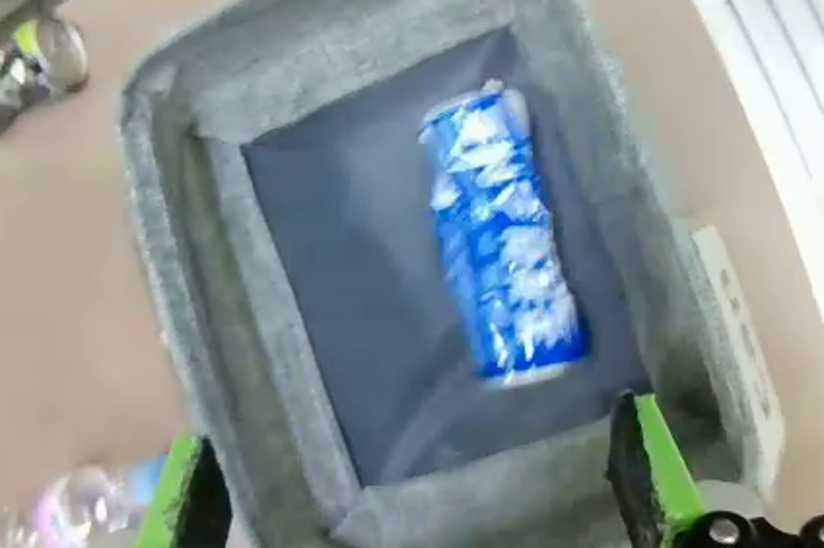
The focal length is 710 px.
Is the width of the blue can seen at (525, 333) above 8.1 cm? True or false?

false

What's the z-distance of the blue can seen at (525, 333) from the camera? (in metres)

approx. 0.294 m

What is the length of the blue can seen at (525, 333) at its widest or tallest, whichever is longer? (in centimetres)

approx. 13.1 cm

